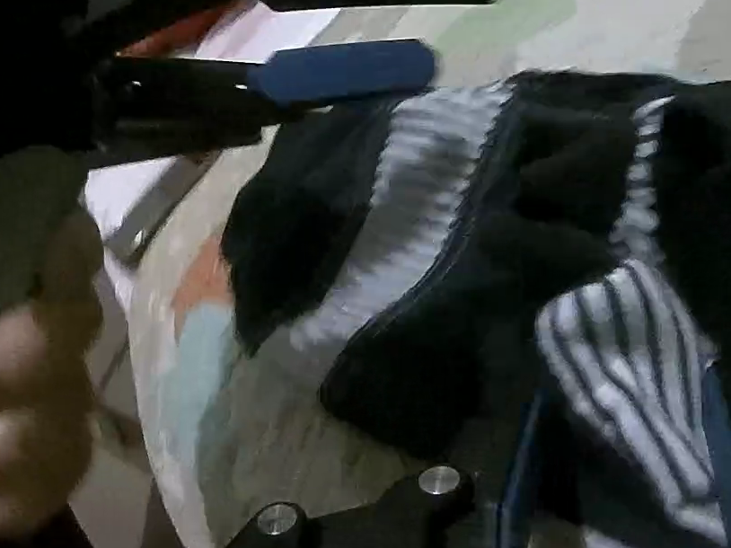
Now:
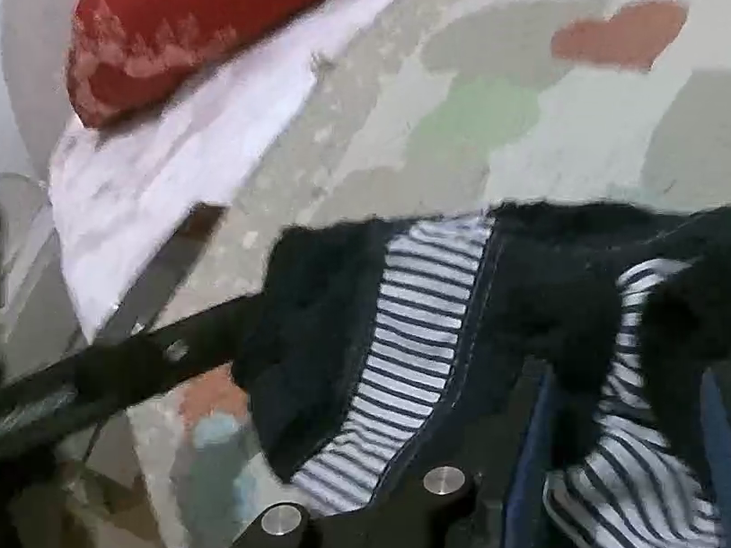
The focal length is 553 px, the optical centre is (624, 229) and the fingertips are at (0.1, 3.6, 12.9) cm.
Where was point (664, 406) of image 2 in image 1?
[678, 247]
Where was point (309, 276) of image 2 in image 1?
[310, 152]
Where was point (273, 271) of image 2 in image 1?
[275, 152]
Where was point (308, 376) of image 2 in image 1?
[298, 249]
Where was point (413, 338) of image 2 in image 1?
[413, 199]
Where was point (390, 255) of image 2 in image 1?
[396, 116]
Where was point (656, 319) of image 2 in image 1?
[679, 150]
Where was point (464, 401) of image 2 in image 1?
[464, 260]
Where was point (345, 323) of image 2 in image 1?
[341, 190]
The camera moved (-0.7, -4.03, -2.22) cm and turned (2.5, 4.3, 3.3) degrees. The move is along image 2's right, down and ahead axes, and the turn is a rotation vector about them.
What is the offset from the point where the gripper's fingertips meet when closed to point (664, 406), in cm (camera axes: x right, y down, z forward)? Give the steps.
Match in image 1: (678, 247)
Lens distortion: small
With the camera's turn undone = (678, 247) rotated by (-2.5, -4.3, -3.3) degrees = (638, 269)
Parallax in y = 269 - 406 = -137 px
Pixels from centre = 269 - 229 = 40 px
Depth = (focal length * move down - pixels from centre * move ahead) / parallax = (553 * (-4.03) - 40 * (-2.22)) / (-137) = (-2228.59 - (-88.8)) / (-137) = -2139.79 / (-137) = 15.6 cm
Right of the camera: about 1.2 cm
Down from the camera: about 5.2 cm
Offset = (right, down, depth) - fingertips = (1.2, 5.2, 15.6) - (0.1, 3.6, 12.9) = (1.1, 1.6, 2.7) cm
Would closing now pinch that exact spot? no
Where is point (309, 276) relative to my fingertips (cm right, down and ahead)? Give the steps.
Match in image 1: (310, 152)
Lens distortion: too large to triangulate
Estimated depth: about 22.3 cm
Right of the camera: about -14.4 cm
Down from the camera: about 2.1 cm
Offset = (right, down, depth) - fingertips = (-14.4, 2.1, 22.3) - (0.1, 3.6, 12.9) = (-14.5, -1.5, 9.4) cm
Would closing now pinch that exact spot? no
